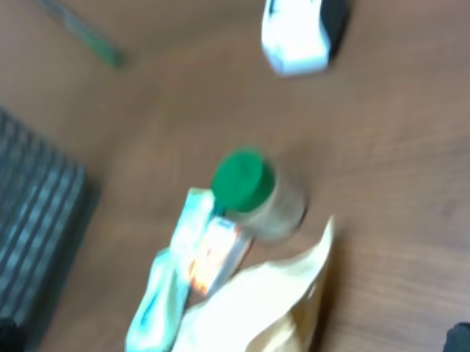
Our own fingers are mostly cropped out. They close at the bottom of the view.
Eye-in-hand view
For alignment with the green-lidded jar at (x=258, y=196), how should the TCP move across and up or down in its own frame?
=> Shift 1.1 cm right and 9.9 cm down.
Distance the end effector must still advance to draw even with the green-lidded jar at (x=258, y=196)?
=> Around 28.5 cm forward.
